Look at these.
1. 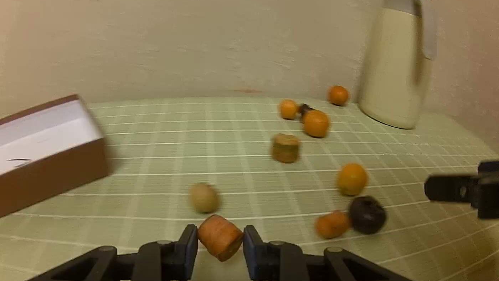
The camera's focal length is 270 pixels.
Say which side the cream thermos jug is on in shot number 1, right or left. Right.
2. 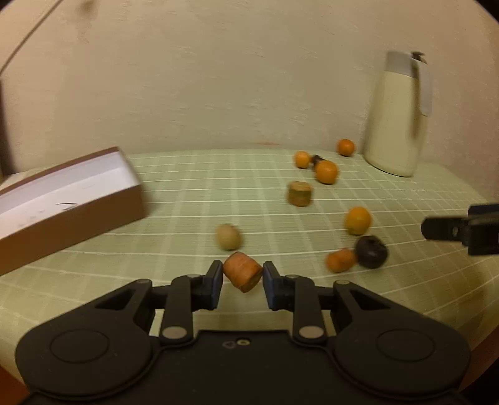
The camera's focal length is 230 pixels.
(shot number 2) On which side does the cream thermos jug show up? Right.
